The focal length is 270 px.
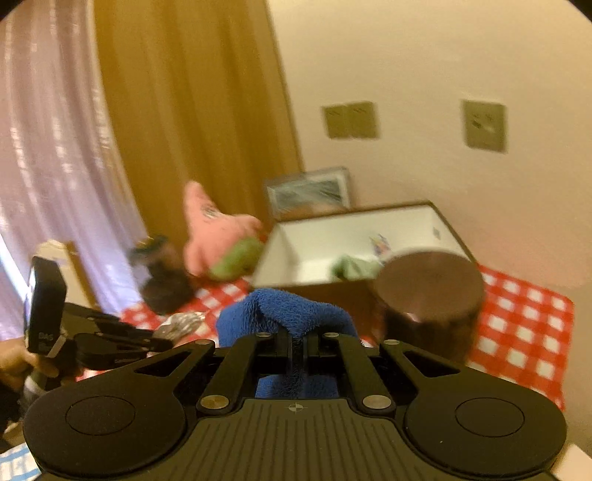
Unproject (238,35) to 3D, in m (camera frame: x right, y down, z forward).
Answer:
(-0.154, -0.607, 0.571)

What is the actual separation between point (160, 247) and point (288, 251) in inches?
11.19

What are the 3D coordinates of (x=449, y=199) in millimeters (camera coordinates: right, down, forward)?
(319, -116, 500)

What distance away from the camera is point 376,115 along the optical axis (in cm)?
54.3

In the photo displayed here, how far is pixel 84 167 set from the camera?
3.373 feet

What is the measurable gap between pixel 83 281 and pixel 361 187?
979 millimetres

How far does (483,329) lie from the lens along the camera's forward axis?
1.168 ft

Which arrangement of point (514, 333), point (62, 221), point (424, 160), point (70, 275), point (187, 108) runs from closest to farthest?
point (514, 333)
point (424, 160)
point (187, 108)
point (70, 275)
point (62, 221)

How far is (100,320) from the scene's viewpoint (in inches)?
10.11

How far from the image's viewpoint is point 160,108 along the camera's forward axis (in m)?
0.533

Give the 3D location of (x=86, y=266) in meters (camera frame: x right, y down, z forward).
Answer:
(-1.111, 0.054, 1.175)

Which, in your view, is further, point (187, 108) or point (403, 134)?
point (187, 108)

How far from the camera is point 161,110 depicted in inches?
21.12

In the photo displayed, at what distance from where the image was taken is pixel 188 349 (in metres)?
0.084

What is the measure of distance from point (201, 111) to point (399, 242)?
57.0cm

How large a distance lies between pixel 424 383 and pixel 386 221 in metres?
0.533

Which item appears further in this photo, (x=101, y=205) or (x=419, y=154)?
(x=101, y=205)

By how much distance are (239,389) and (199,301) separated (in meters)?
0.572

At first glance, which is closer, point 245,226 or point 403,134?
point 403,134

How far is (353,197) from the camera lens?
73.1cm

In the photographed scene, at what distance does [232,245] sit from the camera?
1.962 ft

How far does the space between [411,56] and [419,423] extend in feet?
1.929

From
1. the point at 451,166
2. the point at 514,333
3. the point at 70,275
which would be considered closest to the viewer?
the point at 514,333
